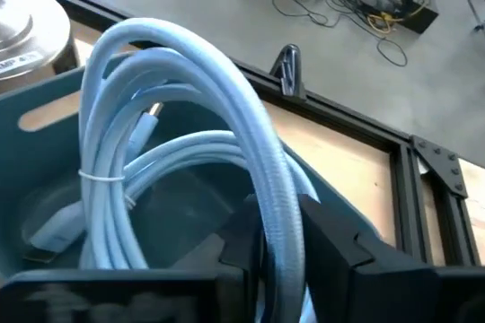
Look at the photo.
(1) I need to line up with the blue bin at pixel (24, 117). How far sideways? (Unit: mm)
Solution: left 137mm
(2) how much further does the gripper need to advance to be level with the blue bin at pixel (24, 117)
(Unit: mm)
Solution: 59mm
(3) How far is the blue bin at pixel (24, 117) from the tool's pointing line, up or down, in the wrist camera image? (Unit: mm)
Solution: up 22mm
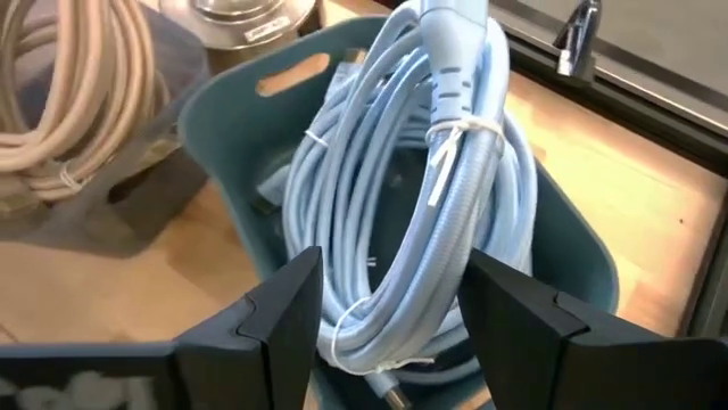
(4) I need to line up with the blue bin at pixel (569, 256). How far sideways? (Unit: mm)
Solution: right 94mm
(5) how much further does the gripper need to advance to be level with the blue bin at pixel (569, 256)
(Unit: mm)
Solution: 70mm
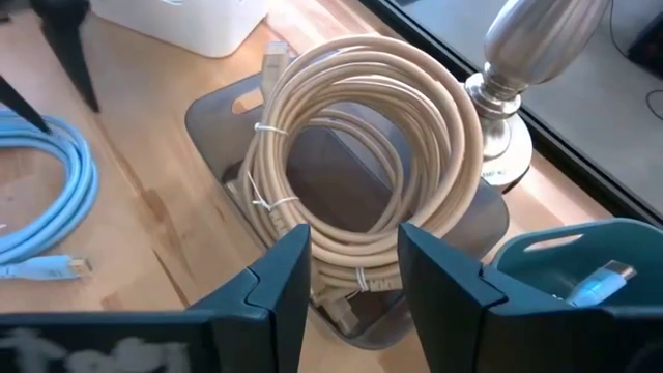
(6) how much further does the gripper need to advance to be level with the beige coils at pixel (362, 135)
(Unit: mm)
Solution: 190mm
